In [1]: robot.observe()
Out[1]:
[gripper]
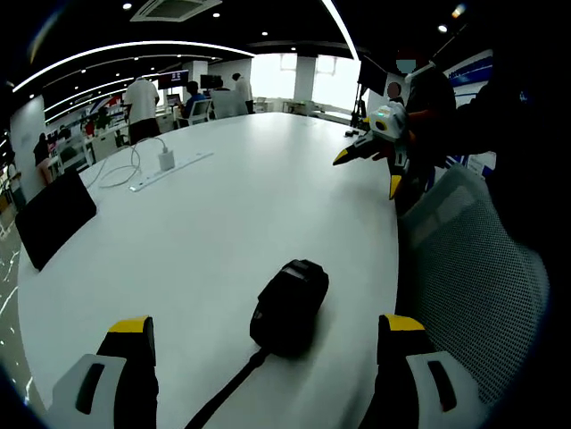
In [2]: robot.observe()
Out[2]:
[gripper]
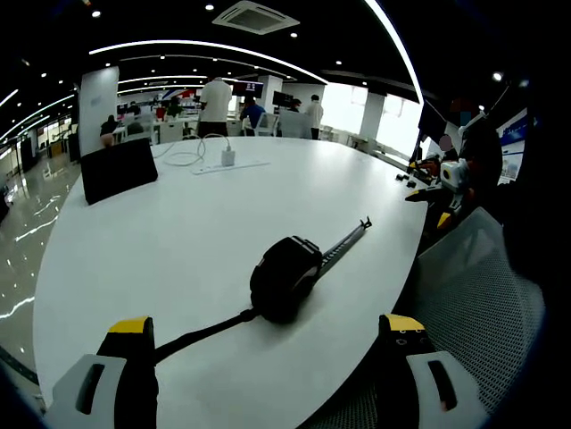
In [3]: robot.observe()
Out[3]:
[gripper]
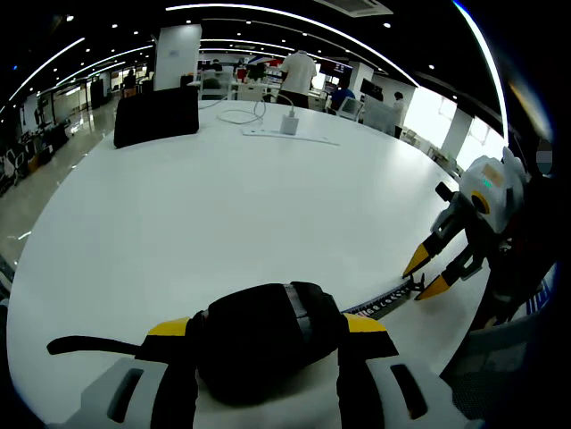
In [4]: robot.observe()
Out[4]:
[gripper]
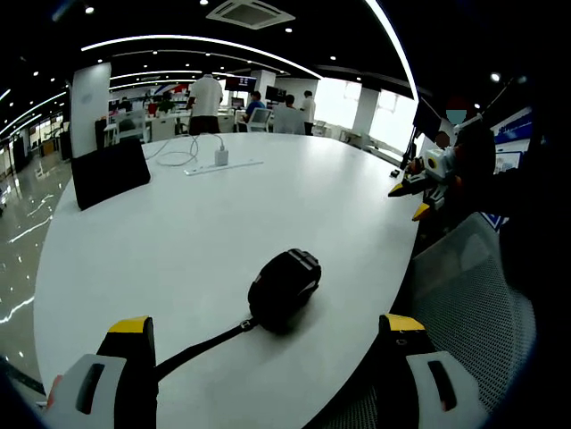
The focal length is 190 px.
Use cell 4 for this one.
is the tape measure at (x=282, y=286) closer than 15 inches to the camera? yes
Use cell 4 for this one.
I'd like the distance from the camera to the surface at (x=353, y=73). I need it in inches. ~156.3 inches
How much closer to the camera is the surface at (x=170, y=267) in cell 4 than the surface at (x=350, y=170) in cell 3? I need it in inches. 6.0 inches
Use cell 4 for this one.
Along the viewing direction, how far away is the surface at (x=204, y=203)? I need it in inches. ~15.6 inches
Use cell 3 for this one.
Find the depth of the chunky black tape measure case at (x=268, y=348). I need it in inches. ~2.4 inches
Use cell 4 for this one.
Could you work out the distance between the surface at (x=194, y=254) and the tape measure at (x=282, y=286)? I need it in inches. ~6.8 inches
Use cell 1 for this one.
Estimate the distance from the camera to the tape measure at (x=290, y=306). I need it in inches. ~5.0 inches
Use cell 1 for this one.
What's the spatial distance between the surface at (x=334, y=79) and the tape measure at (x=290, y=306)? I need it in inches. ~224.8 inches
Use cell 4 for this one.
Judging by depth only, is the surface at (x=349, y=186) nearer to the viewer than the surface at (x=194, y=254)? no
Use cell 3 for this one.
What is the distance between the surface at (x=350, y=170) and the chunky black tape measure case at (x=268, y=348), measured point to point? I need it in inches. ~16.4 inches
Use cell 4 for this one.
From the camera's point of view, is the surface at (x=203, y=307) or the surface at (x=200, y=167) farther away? the surface at (x=200, y=167)
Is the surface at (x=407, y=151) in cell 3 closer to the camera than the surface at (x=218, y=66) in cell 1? yes
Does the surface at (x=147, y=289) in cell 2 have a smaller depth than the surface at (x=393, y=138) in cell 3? yes
